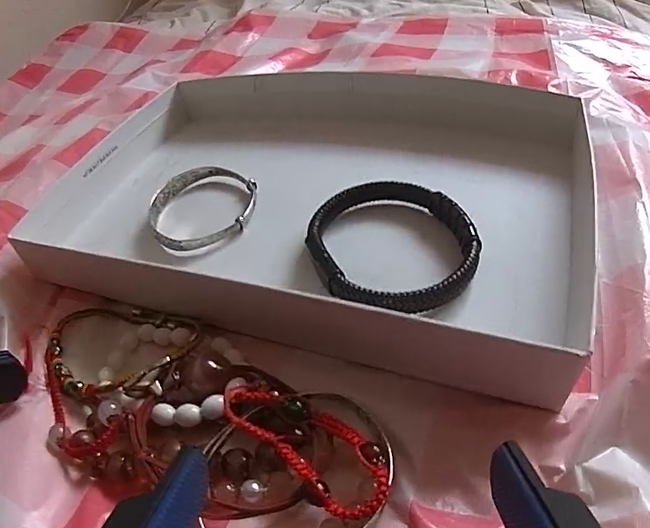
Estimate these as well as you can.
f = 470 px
Along the viewing direction, how far away is pixel 64,44?
=> The depth of pixel 64,44 is 59.8 cm.
Depth of pixel 619,355 from the viewer?
=> Relative to the camera, pixel 619,355 sits at a depth of 13.9 cm.
Next: pixel 103,329 or pixel 642,61, which is closer to the camera?
=> Comparing how far pixel 103,329 and pixel 642,61 are from the camera, the nearer is pixel 103,329.
So which is further, pixel 412,514 or pixel 474,137?
=> Of pixel 412,514 and pixel 474,137, the more remote from the camera is pixel 474,137.
Find the distance between pixel 412,514 and pixel 474,137.
=> The vector from pixel 412,514 to pixel 474,137 has a length of 21.6 cm.
